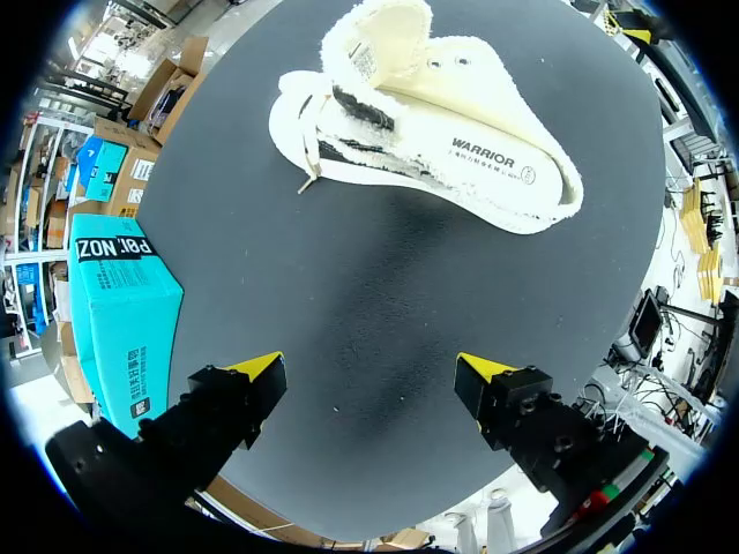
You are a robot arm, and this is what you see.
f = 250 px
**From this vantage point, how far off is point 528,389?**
5.9 cm

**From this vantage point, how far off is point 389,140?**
10.0 cm

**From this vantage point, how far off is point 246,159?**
22.3 cm

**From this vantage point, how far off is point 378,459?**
22.0 cm

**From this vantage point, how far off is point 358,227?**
20.5 cm

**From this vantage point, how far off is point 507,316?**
18.7 cm

